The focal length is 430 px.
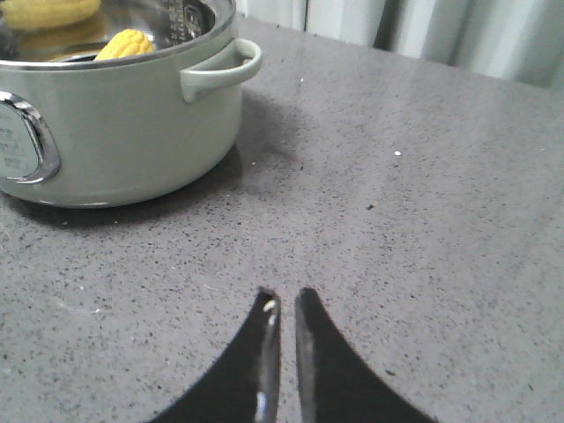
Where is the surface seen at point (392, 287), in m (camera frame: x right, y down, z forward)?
(0.080, 0.064, 0.323)

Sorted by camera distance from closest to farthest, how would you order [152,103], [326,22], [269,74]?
[152,103] < [269,74] < [326,22]

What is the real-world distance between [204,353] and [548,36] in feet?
1.928

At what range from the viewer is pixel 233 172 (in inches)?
16.31

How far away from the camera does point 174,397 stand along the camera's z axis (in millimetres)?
253

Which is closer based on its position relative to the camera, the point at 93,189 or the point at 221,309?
the point at 221,309

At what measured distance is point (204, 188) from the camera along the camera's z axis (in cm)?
39.4

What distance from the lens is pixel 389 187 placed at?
16.31 inches

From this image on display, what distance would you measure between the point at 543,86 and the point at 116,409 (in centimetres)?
65.1

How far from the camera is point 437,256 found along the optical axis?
1.147 feet

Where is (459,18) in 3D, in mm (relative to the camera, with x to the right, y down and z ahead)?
(247, -262, 619)

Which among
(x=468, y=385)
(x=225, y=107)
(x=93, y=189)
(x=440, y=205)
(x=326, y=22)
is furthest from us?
(x=326, y=22)

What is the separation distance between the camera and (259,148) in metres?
0.448

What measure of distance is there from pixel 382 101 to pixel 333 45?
0.567 ft

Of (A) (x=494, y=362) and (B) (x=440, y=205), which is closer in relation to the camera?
(A) (x=494, y=362)

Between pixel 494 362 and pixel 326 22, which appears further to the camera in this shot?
pixel 326 22

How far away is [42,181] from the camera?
0.313 meters

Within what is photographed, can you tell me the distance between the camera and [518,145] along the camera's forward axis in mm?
484

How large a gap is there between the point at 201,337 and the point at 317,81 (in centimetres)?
39.4

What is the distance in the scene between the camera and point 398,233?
36.7 cm

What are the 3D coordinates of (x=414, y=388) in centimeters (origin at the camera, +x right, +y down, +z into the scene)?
(7.9, 11.4, 26.7)

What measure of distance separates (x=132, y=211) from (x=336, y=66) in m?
0.375

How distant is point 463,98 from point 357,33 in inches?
7.79
